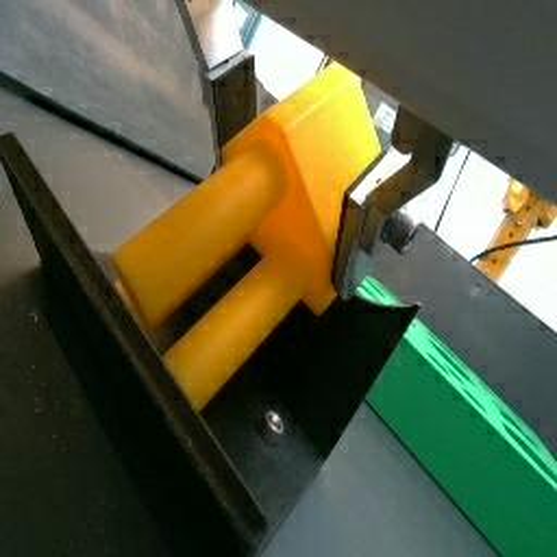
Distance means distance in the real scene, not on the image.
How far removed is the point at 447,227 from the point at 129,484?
4.376 feet

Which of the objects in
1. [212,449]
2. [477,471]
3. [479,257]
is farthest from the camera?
[479,257]

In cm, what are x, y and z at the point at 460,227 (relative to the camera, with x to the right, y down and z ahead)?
(67.8, -13.8, 121.7)

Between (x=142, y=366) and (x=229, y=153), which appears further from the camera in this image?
(x=229, y=153)

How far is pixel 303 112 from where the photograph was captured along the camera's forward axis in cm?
12.1

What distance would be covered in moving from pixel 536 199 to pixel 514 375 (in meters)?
0.221

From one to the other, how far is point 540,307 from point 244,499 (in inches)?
66.39

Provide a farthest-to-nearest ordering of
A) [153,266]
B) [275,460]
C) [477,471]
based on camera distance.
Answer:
[477,471] → [275,460] → [153,266]

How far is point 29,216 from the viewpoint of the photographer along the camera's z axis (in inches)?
4.26

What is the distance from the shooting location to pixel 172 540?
0.092 meters

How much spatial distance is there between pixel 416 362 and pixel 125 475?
21.8 centimetres

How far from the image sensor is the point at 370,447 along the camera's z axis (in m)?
0.217

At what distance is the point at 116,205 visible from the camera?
22.7cm

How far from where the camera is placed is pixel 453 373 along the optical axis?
0.956 ft

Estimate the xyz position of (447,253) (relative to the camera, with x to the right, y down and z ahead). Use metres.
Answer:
(0.280, -0.030, 0.541)

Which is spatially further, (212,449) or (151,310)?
(151,310)

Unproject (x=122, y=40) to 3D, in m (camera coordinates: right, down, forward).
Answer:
(-0.153, -0.183, 0.345)

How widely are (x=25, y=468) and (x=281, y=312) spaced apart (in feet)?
0.289

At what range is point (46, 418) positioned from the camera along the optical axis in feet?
0.307

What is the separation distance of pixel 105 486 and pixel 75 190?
15.9 cm

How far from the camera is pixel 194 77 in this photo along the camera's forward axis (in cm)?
45.3

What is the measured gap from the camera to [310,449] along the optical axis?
15.6 cm

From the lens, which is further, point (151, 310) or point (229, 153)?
point (229, 153)
